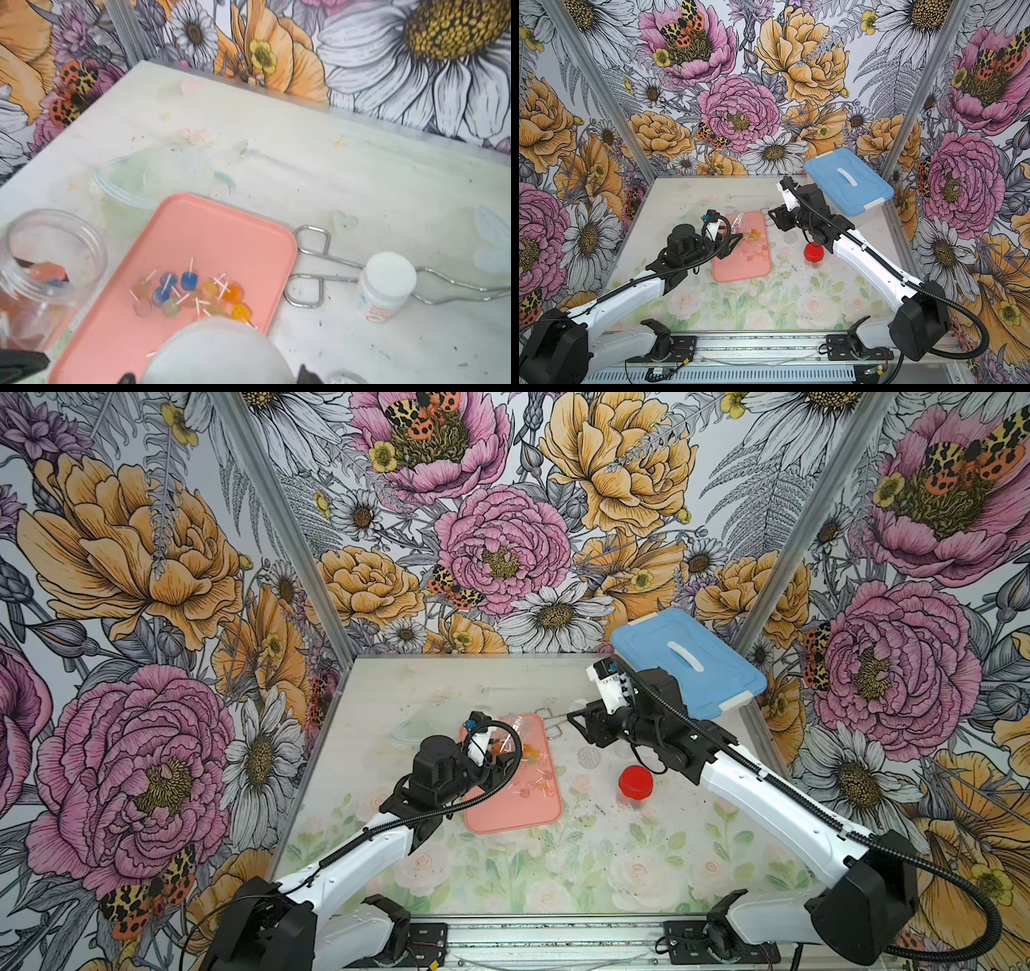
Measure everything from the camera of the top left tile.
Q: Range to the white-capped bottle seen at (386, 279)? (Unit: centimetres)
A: About 26.8 cm
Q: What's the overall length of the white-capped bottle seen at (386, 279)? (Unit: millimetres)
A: About 74 mm
